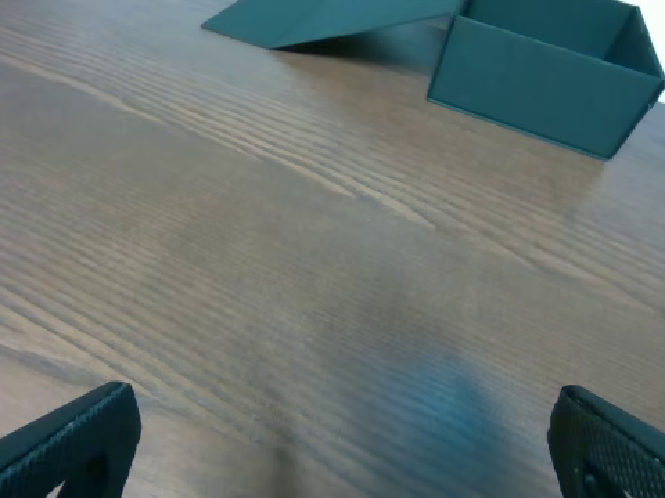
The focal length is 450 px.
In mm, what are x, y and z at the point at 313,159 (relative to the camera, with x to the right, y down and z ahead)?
(-14, -69, 347)

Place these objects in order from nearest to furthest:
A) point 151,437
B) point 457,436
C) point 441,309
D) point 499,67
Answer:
point 151,437, point 457,436, point 441,309, point 499,67

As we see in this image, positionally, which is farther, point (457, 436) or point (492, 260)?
point (492, 260)

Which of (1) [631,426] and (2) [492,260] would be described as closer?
(1) [631,426]

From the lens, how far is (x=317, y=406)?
0.728ft

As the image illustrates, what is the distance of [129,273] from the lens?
0.840 ft

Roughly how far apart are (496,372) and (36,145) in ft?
1.095

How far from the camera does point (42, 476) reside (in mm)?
68

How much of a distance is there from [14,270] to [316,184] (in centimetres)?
19.1

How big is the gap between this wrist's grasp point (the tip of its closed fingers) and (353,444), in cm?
13.1

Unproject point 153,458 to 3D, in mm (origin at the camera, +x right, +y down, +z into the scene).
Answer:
(-78, 92, 196)

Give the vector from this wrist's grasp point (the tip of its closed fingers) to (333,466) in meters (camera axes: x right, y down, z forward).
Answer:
(0.000, 0.066, 0.109)

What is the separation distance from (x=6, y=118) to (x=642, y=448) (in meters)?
0.403

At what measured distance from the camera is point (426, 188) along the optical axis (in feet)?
1.125

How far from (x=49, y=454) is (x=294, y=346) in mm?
175

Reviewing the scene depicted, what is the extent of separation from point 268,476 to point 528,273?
0.209 m

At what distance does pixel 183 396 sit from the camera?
8.50 inches

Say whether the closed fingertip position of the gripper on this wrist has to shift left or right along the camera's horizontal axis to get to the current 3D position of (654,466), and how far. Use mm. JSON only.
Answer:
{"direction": "right", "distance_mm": 46}

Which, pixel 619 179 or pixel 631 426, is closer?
pixel 631 426

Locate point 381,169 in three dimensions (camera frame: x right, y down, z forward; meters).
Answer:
(0.039, -0.062, 0.350)

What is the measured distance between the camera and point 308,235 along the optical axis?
294 mm

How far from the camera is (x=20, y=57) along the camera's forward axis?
1.242 ft

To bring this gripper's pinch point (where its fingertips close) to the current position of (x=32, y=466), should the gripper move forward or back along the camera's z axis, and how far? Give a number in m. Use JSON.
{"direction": "back", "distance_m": 0.029}

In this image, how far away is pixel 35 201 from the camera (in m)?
0.280

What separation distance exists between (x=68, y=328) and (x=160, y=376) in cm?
5.5

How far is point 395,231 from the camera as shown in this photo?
30.9cm

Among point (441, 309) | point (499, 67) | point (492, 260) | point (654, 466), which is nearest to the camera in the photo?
point (654, 466)
